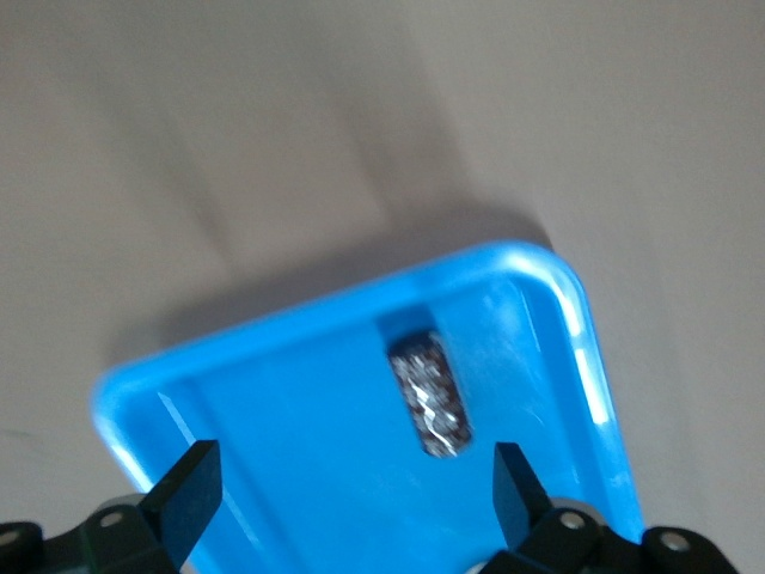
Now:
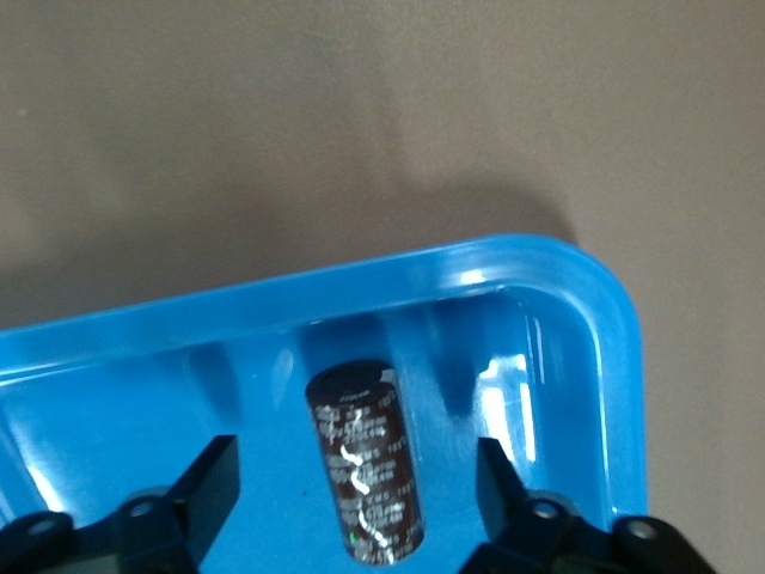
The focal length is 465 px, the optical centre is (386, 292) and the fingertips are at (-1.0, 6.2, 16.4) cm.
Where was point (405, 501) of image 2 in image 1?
[457, 416]
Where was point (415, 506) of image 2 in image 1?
[463, 418]
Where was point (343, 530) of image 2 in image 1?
[419, 435]
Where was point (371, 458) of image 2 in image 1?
[430, 388]
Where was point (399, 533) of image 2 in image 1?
[456, 436]
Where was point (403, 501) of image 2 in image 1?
[456, 416]
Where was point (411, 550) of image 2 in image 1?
[465, 446]
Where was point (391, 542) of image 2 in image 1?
[451, 442]
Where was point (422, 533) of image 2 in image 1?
[471, 436]
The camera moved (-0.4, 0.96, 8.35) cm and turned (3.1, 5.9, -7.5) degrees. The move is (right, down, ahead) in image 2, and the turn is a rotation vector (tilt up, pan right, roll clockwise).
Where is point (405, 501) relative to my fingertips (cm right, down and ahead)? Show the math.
Same point in image 1: (457, 416)
Lens distortion: small
With the camera's turn undone = (457, 416) rotated by (-3.1, -5.9, 7.5) degrees = (391, 447)
Disparity in y = 447 - 501 = -54 px
Pixels from centre = 447 - 292 = 155 px
Depth = (focal length · move down - pixels from centre · move ahead) / disparity = (465 · 0.96 - 155 · 8.35) / (-54) = (446.4 - 1294.25) / (-54) = -847.85 / (-54) = 15.7 cm
Right of the camera = (x - centre x) · depth / focal length = (405 - 386) · 15.7 / 465 = 0.6 cm
Down from the camera = (y - centre y) · depth / focal length = (501 - 292) · 15.7 / 465 = 7.1 cm
Offset = (right, down, depth) - fingertips = (0.6, 7.1, 15.7) - (-1.0, 6.2, 16.4) = (1.6, 0.9, -0.7) cm
Between the fingers? yes
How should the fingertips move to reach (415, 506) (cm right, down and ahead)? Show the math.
Same point in image 1: (463, 418)
Lens distortion: small
With the camera's turn undone = (463, 418) rotated by (-3.1, -5.9, 7.5) degrees = (397, 450)
Disparity in y = 450 - 506 = -56 px
Pixels from centre = 450 - 292 = 158 px
Depth = (focal length · move down - pixels from centre · move ahead) / disparity = (465 · 0.96 - 158 · 8.35) / (-56) = (446.4 - 1319.3) / (-56) = -872.9 / (-56) = 15.6 cm
Right of the camera = (x - centre x) · depth / focal length = (415 - 386) · 15.6 / 465 = 1.0 cm
Down from the camera = (y - centre y) · depth / focal length = (506 - 292) · 15.6 / 465 = 7.2 cm
Offset = (right, down, depth) - fingertips = (1.0, 7.2, 15.6) - (-1.0, 6.2, 16.4) = (2.0, 1.0, -0.8) cm
Between the fingers? yes
